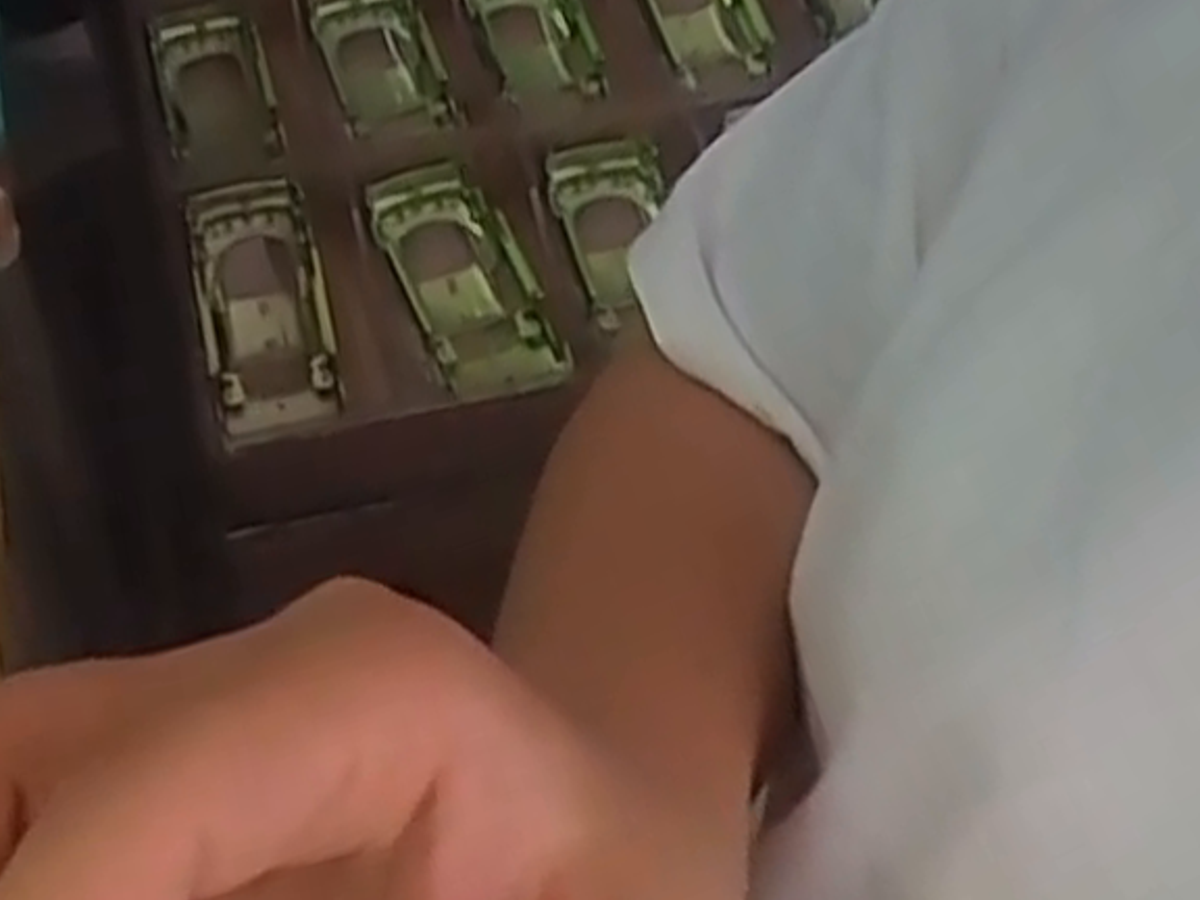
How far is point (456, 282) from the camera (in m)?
0.67
